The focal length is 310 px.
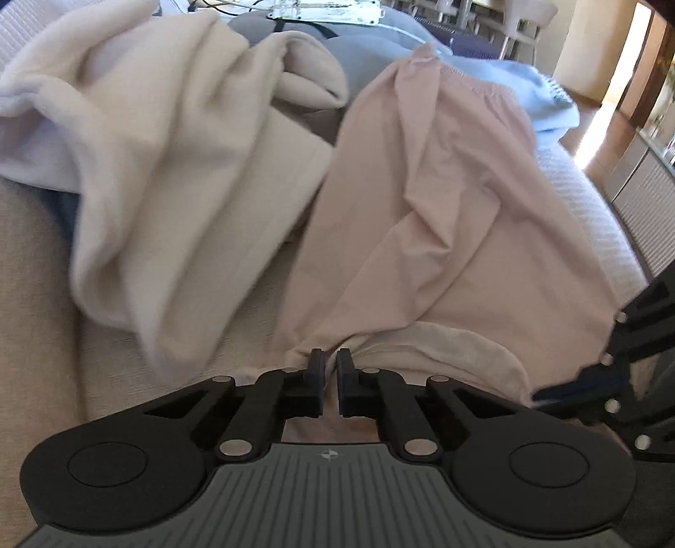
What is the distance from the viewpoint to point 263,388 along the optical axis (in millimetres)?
87

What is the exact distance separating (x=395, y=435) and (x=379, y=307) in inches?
4.46

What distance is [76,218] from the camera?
12.7cm

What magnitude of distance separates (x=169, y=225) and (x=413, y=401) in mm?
122

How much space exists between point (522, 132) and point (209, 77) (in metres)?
0.274

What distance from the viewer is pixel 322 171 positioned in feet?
0.655

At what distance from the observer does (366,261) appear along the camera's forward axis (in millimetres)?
196

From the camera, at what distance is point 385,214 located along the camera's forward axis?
213mm

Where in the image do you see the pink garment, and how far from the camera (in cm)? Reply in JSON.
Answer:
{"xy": [443, 219], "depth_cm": 19.6}

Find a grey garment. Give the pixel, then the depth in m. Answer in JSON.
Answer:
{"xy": [363, 55], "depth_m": 0.273}

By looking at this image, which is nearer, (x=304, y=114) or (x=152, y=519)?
(x=152, y=519)

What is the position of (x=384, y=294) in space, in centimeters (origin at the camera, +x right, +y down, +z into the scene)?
(2.9, 0.8, 17.9)

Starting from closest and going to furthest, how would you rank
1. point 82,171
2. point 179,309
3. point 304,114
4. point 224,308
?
1. point 82,171
2. point 179,309
3. point 224,308
4. point 304,114

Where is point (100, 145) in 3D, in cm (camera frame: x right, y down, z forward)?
(-9.0, -5.2, 9.0)

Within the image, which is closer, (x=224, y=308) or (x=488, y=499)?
(x=488, y=499)

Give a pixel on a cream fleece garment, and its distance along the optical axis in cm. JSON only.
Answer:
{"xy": [169, 169], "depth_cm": 12.9}

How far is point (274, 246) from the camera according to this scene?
18.0 cm

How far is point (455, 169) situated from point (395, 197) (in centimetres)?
5.4

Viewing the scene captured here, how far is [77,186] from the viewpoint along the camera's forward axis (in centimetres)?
11.7

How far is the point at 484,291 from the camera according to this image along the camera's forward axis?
185 millimetres
